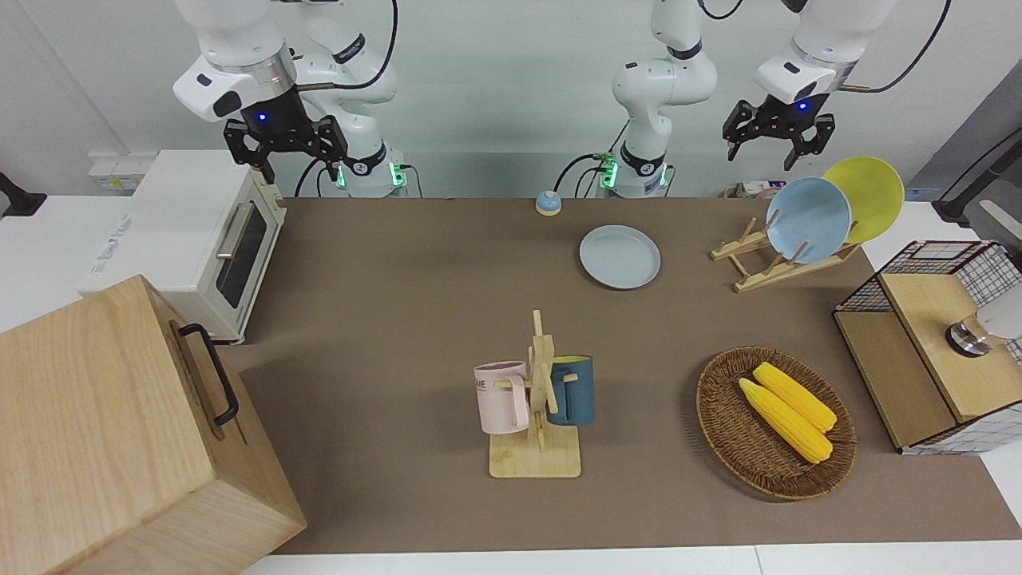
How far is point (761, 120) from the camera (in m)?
0.754
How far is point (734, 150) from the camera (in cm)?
81.0
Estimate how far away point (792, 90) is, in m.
0.635
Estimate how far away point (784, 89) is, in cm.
63.9
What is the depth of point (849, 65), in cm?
63.2
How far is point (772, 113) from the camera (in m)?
0.723
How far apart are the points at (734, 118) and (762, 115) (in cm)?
3.9
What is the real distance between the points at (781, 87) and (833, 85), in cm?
7.9
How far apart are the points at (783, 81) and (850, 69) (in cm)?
8.8
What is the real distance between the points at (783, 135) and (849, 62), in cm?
14.9
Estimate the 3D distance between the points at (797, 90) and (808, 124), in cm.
13.2
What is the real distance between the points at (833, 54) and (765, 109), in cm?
12.6
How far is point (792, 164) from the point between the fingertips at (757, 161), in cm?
5.3
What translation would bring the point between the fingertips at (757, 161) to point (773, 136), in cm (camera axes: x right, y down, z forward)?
-0.5, -2.4, -5.9
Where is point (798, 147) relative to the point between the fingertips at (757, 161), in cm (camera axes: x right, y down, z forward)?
3.8, -0.9, -5.5
